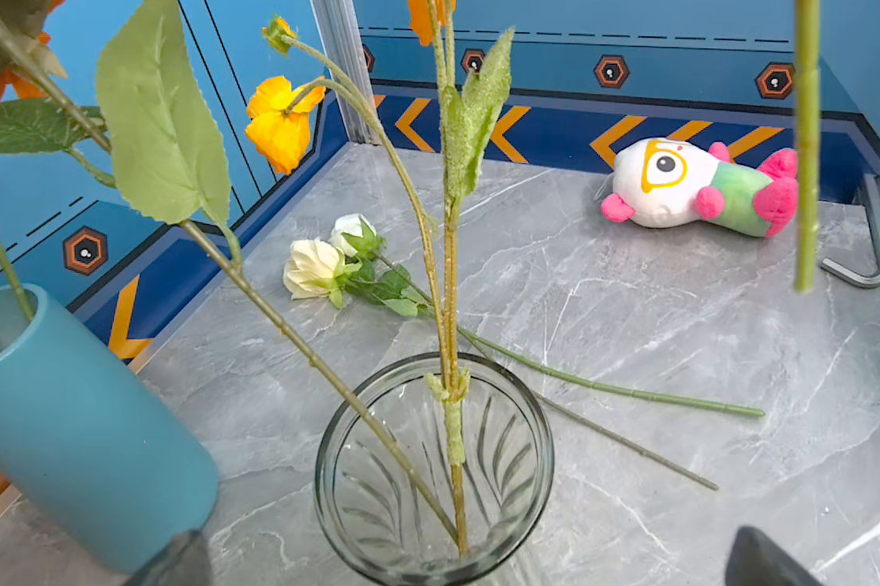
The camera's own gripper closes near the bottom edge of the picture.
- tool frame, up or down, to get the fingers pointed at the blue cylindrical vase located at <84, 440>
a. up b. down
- b
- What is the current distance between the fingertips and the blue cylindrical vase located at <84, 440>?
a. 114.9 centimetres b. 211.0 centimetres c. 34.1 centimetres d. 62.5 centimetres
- c
